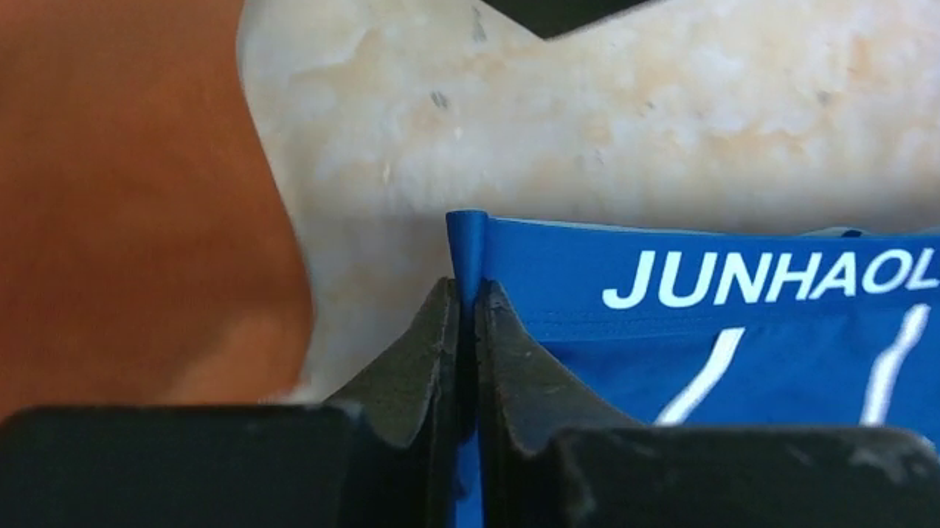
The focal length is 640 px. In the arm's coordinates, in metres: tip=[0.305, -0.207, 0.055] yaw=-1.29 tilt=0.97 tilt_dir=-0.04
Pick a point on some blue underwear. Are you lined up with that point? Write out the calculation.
Blue underwear: pixel (846, 326)
Spot straight below the gripper: (412, 285)
Error right in the image ≈ 0.161 m
Error up in the image ≈ -0.019 m
Image right, in the arm's axes = (cos(yaw), sin(yaw)) = (cos(-1.29), sin(-1.29)) = (0.277, -0.961)
Image up, in the arm's axes = (-sin(yaw), cos(yaw)) = (0.961, 0.277)
Move = error right × image right + error up × image up = 0.161 × (0.277, -0.961) + (-0.019) × (0.961, 0.277) = (0.026, -0.160) m
Target = tip + move = (0.305, -0.207) + (0.026, -0.160) = (0.331, -0.367) m
Distance to move = √(0.026² + (-0.160)²) = 0.162 m
Lined up (within 0.02 m)? 0.162 ≥ 0.02, so no
